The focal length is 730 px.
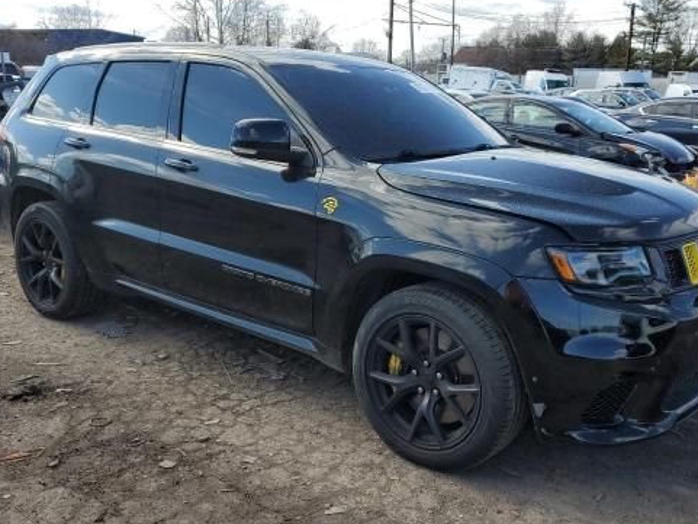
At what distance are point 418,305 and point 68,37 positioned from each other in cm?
4907

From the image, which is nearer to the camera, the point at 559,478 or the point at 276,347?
the point at 559,478

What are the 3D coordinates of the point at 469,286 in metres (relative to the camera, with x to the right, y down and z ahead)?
(0.48, 0.10, 2.91)

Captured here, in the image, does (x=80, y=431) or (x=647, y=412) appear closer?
(x=647, y=412)

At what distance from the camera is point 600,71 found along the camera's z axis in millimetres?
48961

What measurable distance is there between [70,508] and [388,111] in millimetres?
2466

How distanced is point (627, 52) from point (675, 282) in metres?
72.9

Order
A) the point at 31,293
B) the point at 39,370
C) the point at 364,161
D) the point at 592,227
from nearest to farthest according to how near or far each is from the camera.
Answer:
the point at 592,227 → the point at 364,161 → the point at 39,370 → the point at 31,293

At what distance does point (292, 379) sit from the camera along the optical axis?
13.8ft

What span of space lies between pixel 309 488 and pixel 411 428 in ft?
1.68

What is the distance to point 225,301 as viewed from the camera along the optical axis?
12.9 feet

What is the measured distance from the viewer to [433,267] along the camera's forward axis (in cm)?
301

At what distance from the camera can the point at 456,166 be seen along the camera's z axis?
3441 millimetres

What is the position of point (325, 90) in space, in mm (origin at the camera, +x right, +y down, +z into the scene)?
(-120, -900, 3875)

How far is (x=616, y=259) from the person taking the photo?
280cm

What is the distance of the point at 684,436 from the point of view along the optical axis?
11.6 feet

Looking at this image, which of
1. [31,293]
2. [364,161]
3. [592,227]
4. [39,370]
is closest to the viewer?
[592,227]

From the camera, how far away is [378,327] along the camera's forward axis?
322cm

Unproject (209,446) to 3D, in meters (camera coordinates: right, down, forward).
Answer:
(-0.65, 0.87, 3.44)

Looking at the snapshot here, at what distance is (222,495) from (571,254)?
172 centimetres

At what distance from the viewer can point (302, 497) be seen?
3029mm

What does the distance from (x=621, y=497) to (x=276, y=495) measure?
147cm
